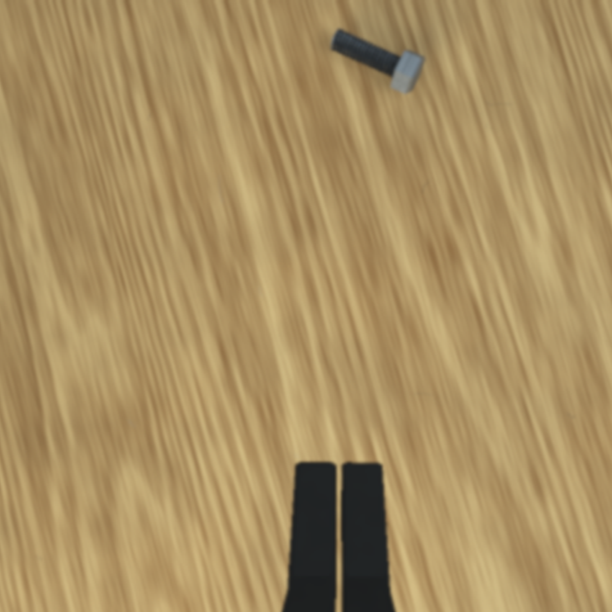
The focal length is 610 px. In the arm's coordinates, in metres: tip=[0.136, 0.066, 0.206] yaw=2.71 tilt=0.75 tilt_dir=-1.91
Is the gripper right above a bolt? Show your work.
Bolt: at (380, 59)
Spot straight below the gripper: (369, 396)
Offset right in the image: about 0.006 m
Offset up in the image: about 0.145 m
Image right, in the arm's axes = (cos(yaw), sin(yaw)) = (cos(2.71), sin(2.71)) = (-0.908, 0.418)
Image up, in the arm's axes = (-sin(yaw), cos(yaw)) = (-0.418, -0.908)
Move = offset right * image right + offset up * image up = 0.006 * (-0.908, 0.418) + 0.145 * (-0.418, -0.908) = (-0.066, -0.129) m
New position = tip + move = (0.136, 0.066) + (-0.066, -0.129) = (0.070, -0.063) m
Distance to move = sqrt((-0.066)^2 + (-0.129)^2) = 0.145 m
Lined up (within 0.02 m)? 0.145 >= 0.02, so no
